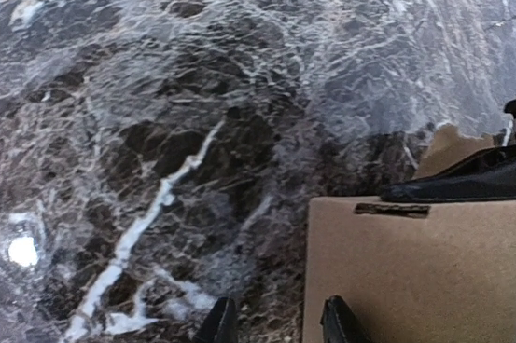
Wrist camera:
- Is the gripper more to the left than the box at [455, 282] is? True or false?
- True.
